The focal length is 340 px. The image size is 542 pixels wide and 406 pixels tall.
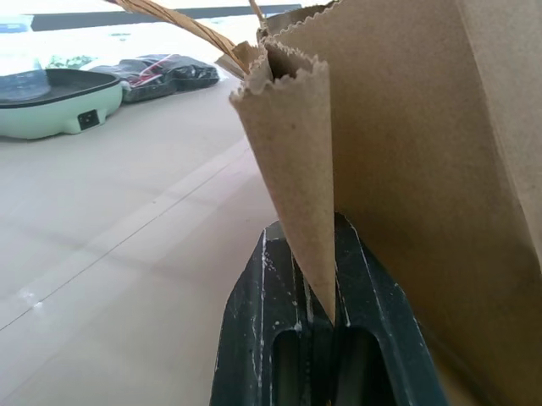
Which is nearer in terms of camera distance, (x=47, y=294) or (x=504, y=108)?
(x=504, y=108)

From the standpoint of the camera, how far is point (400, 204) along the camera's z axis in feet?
0.260

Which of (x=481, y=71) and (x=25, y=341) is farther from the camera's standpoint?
(x=25, y=341)

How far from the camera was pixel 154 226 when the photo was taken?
25.1cm

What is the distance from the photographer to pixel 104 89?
1.409 feet

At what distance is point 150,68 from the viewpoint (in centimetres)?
52.1

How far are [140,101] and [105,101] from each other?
95mm

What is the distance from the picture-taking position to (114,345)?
16.3 centimetres

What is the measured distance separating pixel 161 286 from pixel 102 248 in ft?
0.203

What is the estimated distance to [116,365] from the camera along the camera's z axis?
153 millimetres

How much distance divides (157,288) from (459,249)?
16.9 centimetres

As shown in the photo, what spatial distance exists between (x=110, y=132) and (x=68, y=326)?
1.005 ft

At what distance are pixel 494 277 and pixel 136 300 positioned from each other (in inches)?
6.92

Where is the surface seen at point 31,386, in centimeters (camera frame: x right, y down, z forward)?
(-10.7, 8.2, 14.5)

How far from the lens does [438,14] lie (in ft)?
0.211

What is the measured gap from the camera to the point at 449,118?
68mm

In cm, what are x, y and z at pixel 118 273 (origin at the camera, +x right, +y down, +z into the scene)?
(-9.7, 4.4, 20.8)

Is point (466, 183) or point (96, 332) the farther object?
point (96, 332)

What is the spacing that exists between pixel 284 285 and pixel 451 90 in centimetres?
5.1

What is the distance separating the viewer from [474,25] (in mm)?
64

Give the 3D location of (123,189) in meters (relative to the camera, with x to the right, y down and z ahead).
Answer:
(-0.134, -0.012, 0.296)
